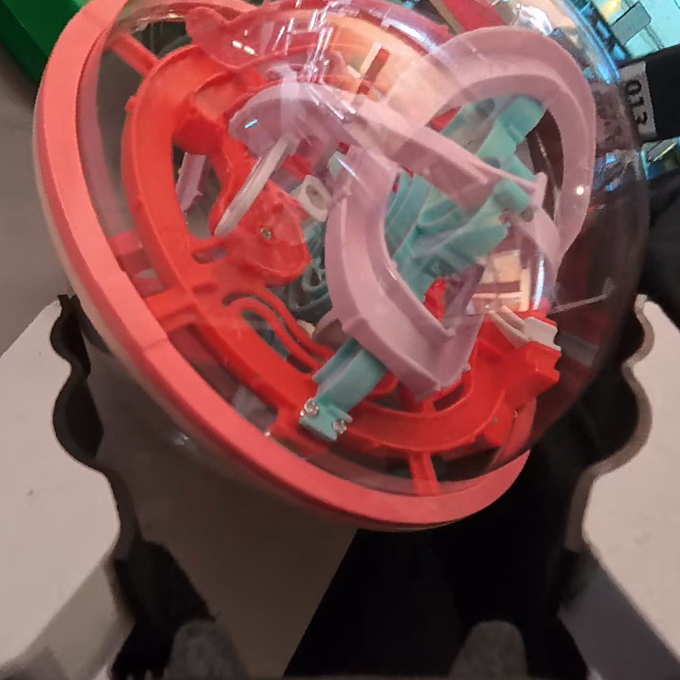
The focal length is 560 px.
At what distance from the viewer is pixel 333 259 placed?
0.350ft

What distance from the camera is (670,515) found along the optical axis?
72mm

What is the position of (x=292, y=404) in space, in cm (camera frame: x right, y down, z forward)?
(-0.9, 1.2, 10.7)

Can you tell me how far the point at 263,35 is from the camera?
0.391 feet

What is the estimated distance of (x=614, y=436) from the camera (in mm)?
101

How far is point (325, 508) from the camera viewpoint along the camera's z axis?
10.9 centimetres

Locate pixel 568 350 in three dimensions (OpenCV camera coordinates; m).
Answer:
(0.054, 0.002, 0.130)

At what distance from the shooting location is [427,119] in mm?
114

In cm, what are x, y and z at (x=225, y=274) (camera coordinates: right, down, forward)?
(-2.2, -1.3, 10.8)

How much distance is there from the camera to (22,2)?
194 millimetres

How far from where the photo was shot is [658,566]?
66 millimetres

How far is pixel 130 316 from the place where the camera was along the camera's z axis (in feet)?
0.323
